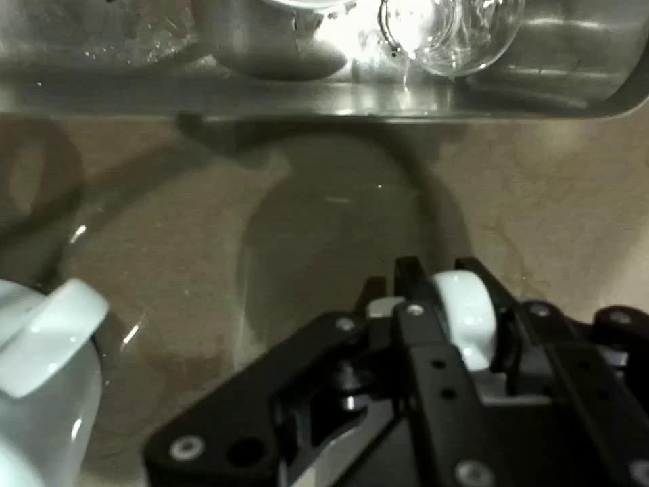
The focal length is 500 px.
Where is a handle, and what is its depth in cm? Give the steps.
Pixel: (68, 315)
Opposite edges: (28, 323), (68, 360)
Apparent size = sqrt((68 - 28)**2 + (360 - 323)**2) = 54 px
Physical size ~ 1.3 cm
Distance = focal length * physical size / apparent size = 500 * 1.3 / 54 = 12.0 cm
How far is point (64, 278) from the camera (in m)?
0.178
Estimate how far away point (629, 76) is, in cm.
20.4
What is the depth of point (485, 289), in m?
0.141
